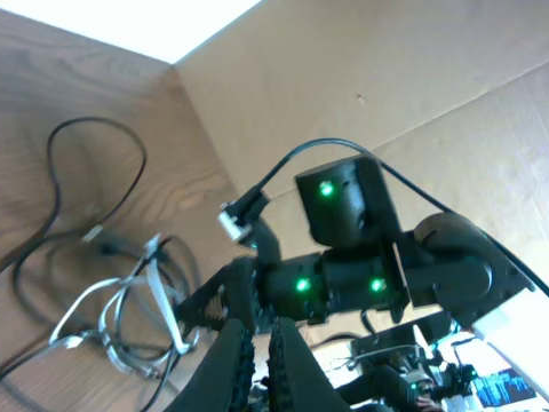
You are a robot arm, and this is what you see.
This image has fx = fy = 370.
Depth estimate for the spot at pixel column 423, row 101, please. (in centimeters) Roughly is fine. It's 80cm away.
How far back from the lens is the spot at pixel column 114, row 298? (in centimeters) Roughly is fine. About 46cm.
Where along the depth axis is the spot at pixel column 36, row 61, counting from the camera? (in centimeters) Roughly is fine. 51cm from the camera.
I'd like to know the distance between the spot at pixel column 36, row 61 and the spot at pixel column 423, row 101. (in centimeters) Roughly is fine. I get 72cm.
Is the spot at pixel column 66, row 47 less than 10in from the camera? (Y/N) N
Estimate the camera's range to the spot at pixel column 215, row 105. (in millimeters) Around 917mm.
